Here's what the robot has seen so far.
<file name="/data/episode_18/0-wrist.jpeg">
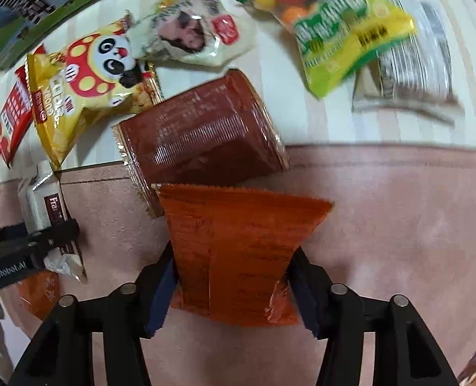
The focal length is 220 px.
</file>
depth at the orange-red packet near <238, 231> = 84 millimetres
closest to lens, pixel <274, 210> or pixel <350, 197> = pixel <274, 210>
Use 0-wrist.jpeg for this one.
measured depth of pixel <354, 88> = 117 millimetres
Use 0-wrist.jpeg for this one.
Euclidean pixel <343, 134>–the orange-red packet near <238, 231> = 92 millimetres
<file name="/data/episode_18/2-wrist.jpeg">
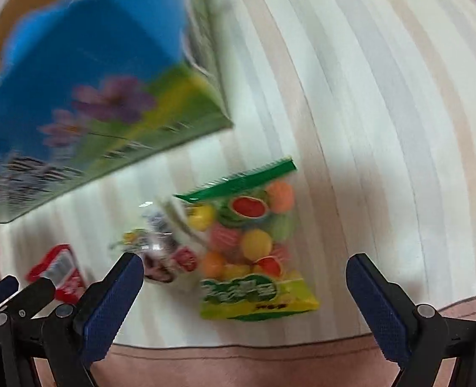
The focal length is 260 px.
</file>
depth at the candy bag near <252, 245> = 141 millimetres
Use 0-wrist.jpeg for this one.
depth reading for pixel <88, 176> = 159 millimetres
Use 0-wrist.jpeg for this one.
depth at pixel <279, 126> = 129 millimetres
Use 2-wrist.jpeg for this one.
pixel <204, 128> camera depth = 144 millimetres
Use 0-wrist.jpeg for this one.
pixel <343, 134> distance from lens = 124 millimetres
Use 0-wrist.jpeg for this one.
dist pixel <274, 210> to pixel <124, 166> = 124 millimetres
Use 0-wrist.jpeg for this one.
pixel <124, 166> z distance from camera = 152 millimetres
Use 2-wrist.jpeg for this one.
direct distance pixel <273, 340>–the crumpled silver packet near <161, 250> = 90 millimetres
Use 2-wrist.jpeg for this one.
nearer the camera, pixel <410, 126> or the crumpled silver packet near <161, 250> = pixel <410, 126>
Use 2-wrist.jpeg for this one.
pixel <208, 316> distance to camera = 155 millimetres
